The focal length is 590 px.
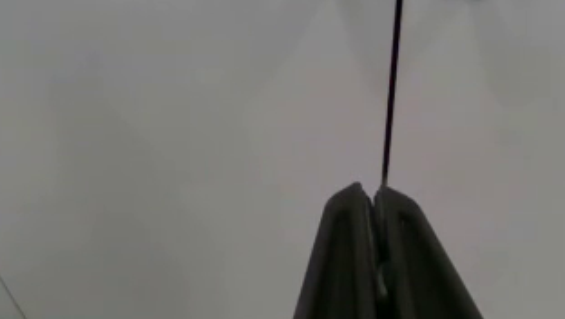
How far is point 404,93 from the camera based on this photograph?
1.279 ft

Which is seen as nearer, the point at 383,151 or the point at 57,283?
the point at 383,151

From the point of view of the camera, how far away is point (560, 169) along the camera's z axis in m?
0.41

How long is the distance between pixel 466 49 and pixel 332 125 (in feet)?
0.35

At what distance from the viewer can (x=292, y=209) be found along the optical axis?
1.601 feet

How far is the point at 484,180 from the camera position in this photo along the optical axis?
0.43 metres

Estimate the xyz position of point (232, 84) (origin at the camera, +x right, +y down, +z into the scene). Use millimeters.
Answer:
(-33, -50, 412)

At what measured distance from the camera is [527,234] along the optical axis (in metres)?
0.46

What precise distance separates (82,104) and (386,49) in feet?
0.74

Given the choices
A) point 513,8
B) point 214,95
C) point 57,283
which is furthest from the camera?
point 57,283

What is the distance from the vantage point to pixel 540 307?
52.3 cm

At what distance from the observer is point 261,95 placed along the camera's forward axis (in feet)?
1.36

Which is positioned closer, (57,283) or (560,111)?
(560,111)

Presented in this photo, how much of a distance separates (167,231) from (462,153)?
0.27m

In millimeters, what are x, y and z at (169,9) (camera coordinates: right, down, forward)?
(-69, -91, 382)

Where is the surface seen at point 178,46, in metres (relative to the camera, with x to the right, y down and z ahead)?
(-0.066, -0.072, 0.399)

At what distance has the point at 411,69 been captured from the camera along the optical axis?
0.38 m

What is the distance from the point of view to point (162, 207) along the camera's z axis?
516 mm

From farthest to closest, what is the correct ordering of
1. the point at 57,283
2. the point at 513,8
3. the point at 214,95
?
the point at 57,283 > the point at 214,95 > the point at 513,8

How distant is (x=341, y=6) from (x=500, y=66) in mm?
105

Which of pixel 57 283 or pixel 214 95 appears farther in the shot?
pixel 57 283

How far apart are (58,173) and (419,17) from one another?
1.060 ft

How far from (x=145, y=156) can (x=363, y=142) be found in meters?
0.17
